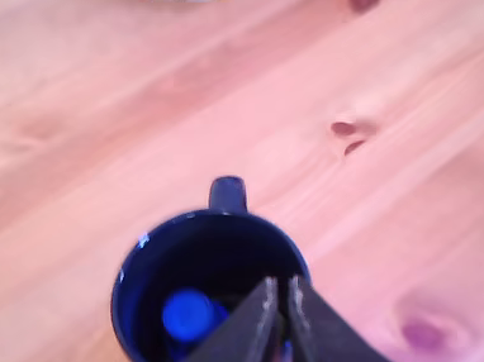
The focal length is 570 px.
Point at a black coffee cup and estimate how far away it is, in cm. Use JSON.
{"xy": [213, 252], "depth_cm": 27.7}
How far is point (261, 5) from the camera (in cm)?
46.9
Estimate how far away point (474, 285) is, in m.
0.333
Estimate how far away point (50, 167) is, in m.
0.383
